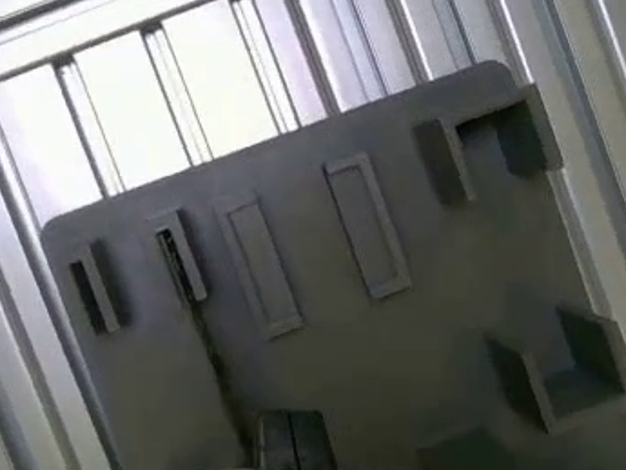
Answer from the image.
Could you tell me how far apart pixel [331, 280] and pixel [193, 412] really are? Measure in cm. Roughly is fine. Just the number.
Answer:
8
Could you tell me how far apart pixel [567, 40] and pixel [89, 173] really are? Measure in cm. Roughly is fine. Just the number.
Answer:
21
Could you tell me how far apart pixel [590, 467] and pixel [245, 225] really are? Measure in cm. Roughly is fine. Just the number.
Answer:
18
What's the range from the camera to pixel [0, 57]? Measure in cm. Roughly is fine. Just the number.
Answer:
29
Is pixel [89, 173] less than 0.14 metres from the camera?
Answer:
No.
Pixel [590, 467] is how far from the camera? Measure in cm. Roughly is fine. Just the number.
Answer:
32
